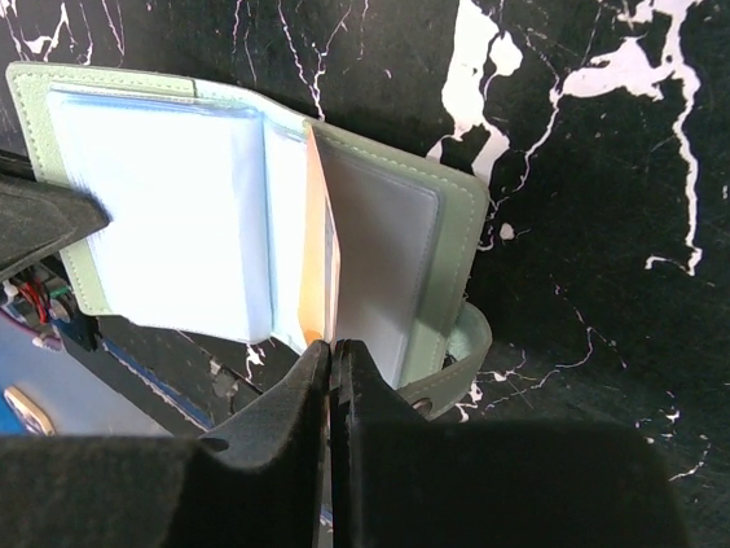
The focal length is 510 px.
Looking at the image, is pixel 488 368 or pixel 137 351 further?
pixel 137 351

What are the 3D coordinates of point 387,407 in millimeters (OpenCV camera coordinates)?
(4, 24, 92)

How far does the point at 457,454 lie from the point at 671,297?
109 mm

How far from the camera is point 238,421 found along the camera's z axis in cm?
8.6

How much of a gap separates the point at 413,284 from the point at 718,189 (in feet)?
0.26

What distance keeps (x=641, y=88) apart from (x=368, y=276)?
0.284ft

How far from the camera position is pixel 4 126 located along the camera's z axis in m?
0.27

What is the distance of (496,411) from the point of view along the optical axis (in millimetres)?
170

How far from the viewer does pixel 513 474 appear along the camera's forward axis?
0.03 metres

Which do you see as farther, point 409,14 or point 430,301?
point 430,301

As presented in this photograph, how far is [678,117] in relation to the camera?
101mm

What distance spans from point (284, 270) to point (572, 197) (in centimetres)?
10.6

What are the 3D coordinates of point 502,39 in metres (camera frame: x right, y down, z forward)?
(0.030, -0.051, 0.113)

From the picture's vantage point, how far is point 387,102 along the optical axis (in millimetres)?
136

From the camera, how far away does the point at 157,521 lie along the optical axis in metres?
0.03

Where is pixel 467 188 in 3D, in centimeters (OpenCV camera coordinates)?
(2.6, -2.2, 13.1)

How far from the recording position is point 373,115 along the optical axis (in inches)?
5.53

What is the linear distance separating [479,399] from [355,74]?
0.11m

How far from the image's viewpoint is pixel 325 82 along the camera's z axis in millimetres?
144

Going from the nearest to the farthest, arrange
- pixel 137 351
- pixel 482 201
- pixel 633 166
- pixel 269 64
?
pixel 633 166, pixel 482 201, pixel 269 64, pixel 137 351

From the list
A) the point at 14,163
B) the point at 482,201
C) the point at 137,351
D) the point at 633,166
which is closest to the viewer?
the point at 633,166
